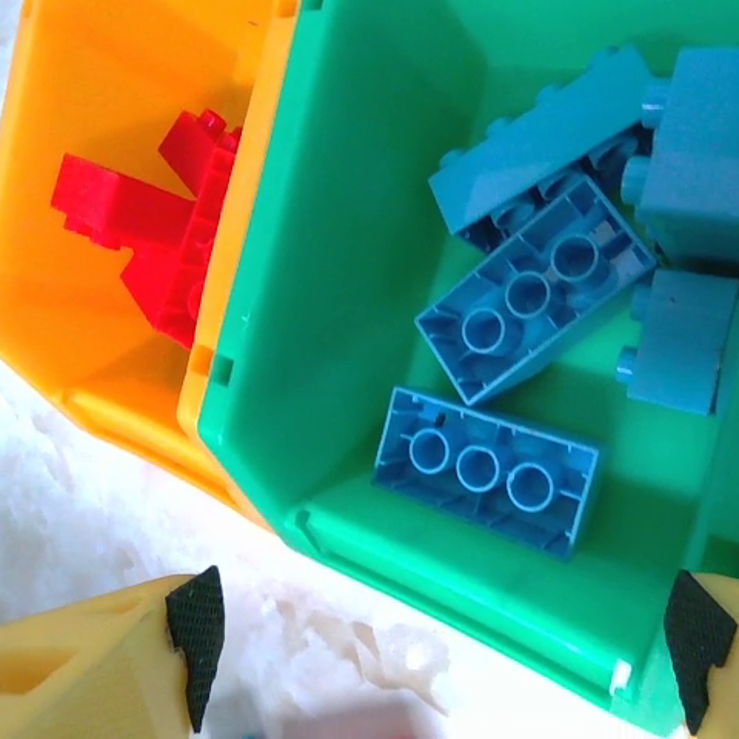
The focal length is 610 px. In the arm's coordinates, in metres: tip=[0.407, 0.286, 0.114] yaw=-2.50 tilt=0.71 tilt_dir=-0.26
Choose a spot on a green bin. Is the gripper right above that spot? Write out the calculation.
Green bin: pixel (364, 231)
Going straight down, the gripper lands at: (580, 529)
Gap right in the image ~ -0.050 m
Gap up in the image ~ 0.081 m
Image right, in the arm's axes = (cos(yaw), sin(yaw)) = (cos(-2.50), sin(-2.50)) = (-0.801, -0.598)
Image up, in the arm's axes = (-sin(yaw), cos(yaw)) = (0.598, -0.801)
Move = gap right * image right + gap up * image up = -0.050 * (-0.801, -0.598) + 0.081 * (0.598, -0.801) = (0.088, -0.035) m
New position = tip + move = (0.407, 0.286) + (0.088, -0.035) = (0.495, 0.251) m
Length of the move = sqrt(0.088**2 + (-0.035)**2) = 0.095 m
Lined up (within 0.02 m)? 0.095 >= 0.02, so no
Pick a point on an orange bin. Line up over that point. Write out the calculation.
Orange bin: pixel (71, 93)
Going straight down, the gripper lands at: (580, 529)
Gap right in the image ~ -0.156 m
Gap up in the image ~ 0.140 m
Image right, in the arm's axes = (cos(yaw), sin(yaw)) = (cos(-2.50), sin(-2.50)) = (-0.801, -0.598)
Image up, in the arm's axes = (-sin(yaw), cos(yaw)) = (0.598, -0.801)
Move = gap right * image right + gap up * image up = -0.156 * (-0.801, -0.598) + 0.140 * (0.598, -0.801) = (0.209, -0.019) m
New position = tip + move = (0.407, 0.286) + (0.209, -0.019) = (0.616, 0.267) m
Length of the move = sqrt(0.209**2 + (-0.019)**2) = 0.210 m
Lined up already (within 0.02 m)? 0.210 >= 0.02, so no
